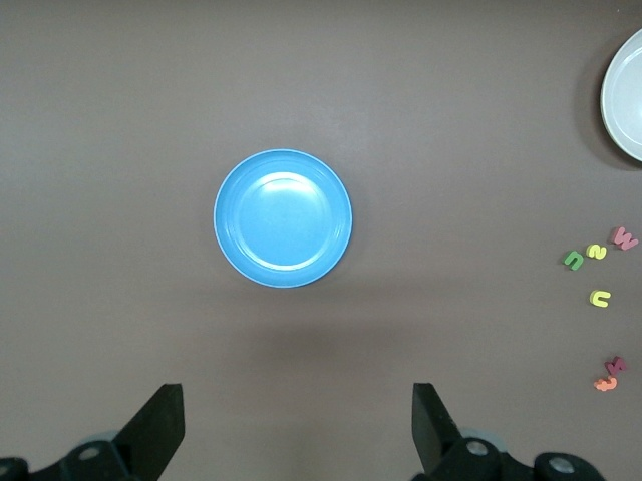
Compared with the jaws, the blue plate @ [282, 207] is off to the left.
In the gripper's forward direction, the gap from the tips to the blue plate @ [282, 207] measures 410 mm.
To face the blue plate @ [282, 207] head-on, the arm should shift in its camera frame up.
